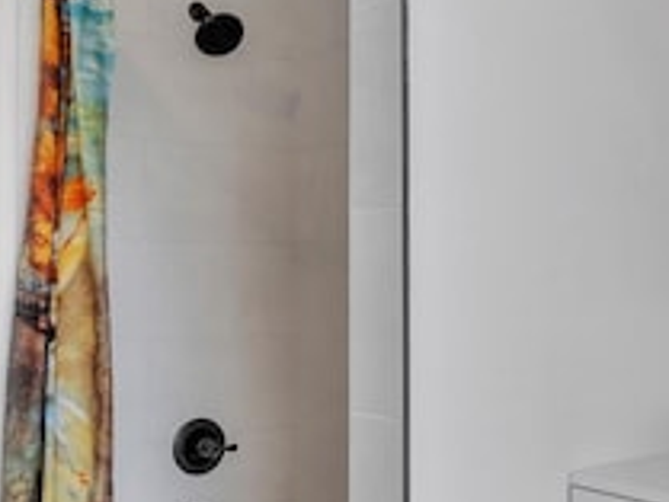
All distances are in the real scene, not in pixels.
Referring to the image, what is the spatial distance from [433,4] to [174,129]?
5.11ft

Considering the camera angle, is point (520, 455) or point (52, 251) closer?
point (520, 455)

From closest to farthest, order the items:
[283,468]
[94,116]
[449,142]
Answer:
1. [449,142]
2. [94,116]
3. [283,468]

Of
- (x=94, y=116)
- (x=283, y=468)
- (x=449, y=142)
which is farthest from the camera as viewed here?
(x=283, y=468)

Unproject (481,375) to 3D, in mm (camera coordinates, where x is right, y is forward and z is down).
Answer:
(233, 1571, 196)

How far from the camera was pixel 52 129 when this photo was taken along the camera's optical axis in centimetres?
266

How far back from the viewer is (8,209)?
8.96 ft

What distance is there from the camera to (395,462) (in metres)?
1.53

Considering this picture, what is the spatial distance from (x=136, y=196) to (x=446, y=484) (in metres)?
1.64

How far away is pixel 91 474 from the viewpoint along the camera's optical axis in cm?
255

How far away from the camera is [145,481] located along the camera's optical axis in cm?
292

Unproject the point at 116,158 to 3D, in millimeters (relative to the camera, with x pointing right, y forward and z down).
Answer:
(-601, 2893, -258)

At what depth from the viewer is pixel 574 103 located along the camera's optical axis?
1.70m

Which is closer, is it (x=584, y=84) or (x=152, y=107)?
(x=584, y=84)

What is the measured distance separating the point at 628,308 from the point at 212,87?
165 centimetres

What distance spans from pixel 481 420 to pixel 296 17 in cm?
187

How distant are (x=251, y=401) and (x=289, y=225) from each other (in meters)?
0.55

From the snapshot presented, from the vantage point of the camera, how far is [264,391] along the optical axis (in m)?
3.12

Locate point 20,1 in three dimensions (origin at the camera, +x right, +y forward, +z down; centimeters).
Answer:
(-81, 274, -65)

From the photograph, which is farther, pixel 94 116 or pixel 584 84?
pixel 94 116

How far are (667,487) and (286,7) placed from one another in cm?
206

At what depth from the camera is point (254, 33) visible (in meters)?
3.11
